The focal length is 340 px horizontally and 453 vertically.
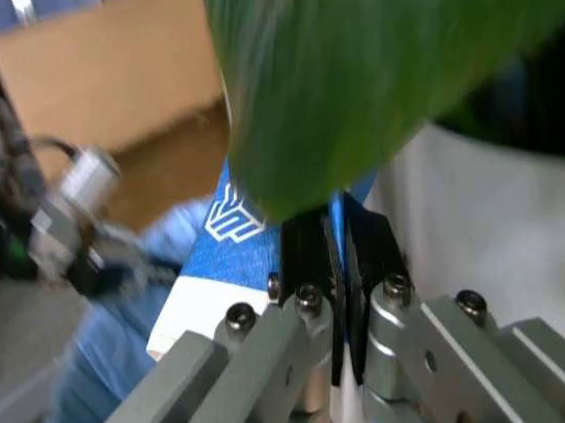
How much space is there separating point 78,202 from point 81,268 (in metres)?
0.04

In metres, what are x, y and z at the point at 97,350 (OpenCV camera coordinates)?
(-0.171, 0.096, 0.311)

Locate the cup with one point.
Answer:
(235, 238)

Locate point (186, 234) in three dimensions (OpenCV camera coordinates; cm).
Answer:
(-10.1, 1.8, 35.6)

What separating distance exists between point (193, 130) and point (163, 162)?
0.256 feet

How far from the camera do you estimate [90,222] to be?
0.32 m

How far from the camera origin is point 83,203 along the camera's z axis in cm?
31.2

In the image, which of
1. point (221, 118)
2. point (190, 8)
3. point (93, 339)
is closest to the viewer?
point (93, 339)

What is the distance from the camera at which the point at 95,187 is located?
316mm

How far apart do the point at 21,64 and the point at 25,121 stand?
0.06m

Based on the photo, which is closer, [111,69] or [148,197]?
[111,69]

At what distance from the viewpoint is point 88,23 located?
53.4cm

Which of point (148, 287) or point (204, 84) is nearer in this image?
point (148, 287)

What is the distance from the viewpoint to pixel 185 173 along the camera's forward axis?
700 mm

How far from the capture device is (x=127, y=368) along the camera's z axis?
31.5cm

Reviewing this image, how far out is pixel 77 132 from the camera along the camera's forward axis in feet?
1.72

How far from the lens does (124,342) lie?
32.2 cm

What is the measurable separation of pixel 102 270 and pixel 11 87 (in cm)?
33.8
